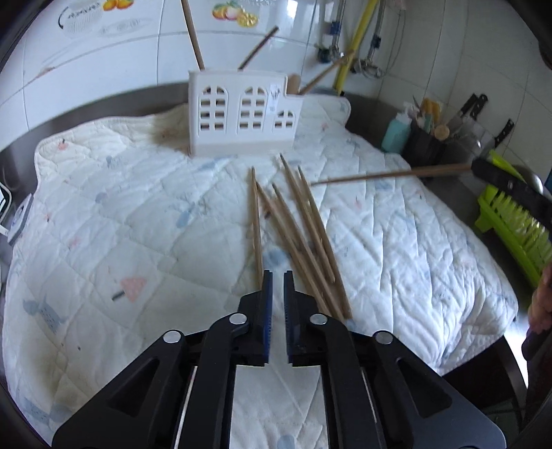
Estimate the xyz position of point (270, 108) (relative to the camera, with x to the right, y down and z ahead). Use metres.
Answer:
(-0.012, -0.184, 0.307)

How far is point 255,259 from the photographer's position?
0.198 metres

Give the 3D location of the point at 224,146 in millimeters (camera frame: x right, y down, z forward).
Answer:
(-87, -125, 324)

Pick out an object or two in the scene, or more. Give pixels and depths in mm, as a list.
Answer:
- quilted mat [103, 214]: 199 mm
- loose chopsticks [296, 227]: 230 mm

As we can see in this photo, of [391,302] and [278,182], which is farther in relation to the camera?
[278,182]

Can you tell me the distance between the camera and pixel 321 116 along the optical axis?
1.641 ft

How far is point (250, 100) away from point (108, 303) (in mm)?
315

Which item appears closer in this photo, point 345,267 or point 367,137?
point 345,267

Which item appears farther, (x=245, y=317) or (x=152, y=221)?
(x=152, y=221)

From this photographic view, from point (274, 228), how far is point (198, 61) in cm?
24.3

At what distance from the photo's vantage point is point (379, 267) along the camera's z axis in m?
0.213

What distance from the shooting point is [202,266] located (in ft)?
0.599

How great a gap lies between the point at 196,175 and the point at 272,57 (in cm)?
33.1

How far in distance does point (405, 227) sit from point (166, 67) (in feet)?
1.660

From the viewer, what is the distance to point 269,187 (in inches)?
11.21

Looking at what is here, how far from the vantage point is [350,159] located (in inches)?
15.81

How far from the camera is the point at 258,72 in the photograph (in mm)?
255

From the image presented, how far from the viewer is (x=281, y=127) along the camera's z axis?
0.345m
